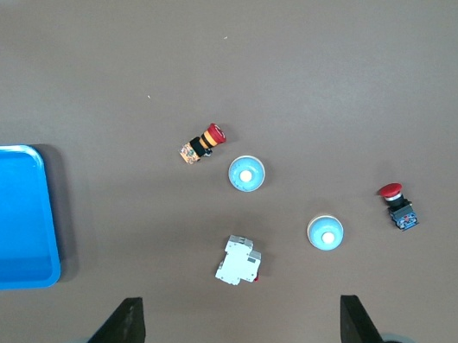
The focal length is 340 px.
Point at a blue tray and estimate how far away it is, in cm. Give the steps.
Pixel: (22, 259)
Endpoints: (22, 145), (22, 288)
Apparent size = 288 - 145 = 143 px
Physical size: about 26.4 cm
Depth = focal length * physical size / apparent size = 340 * 26.4 / 143 = 62.8 cm
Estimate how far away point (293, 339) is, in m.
0.644
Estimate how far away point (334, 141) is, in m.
0.584
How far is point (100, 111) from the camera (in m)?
0.589
